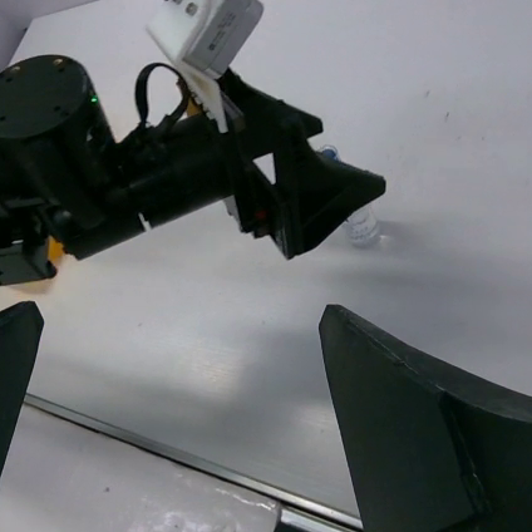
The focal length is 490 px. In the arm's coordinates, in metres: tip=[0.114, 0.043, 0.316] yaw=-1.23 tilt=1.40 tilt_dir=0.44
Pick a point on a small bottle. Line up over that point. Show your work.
Small bottle: at (363, 227)
Where the gripper would land: (385, 442)
Offset right in the picture ≈ 0.016 m, ignoring height (the point only appears left of the landing spot because of the viewpoint)
Offset up in the picture ≈ 0.177 m
Picture right, in the arm's axes = (cos(yaw), sin(yaw)) = (cos(-1.23), sin(-1.23)) = (0.334, -0.942)
Picture up, in the arm's axes = (-sin(yaw), cos(yaw)) = (0.942, 0.334)
Move = offset right * picture right + offset up * picture up = 0.016 * (0.334, -0.942) + 0.177 * (0.942, 0.334) = (0.172, 0.044) m
Goal = tip + move = (0.114, 0.043) + (0.172, 0.044) = (0.286, 0.087) m
Distance to move = sqrt(0.172^2 + 0.044^2) = 0.178 m
Lined up before the move (within 0.02 m)? 0.178 >= 0.02, so no
